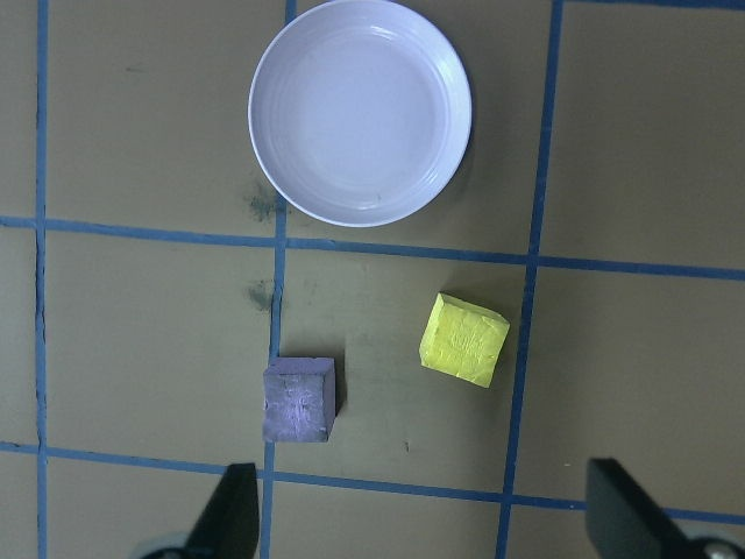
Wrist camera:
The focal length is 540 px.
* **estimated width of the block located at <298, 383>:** 6.4 cm.
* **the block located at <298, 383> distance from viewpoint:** 47.6 cm.
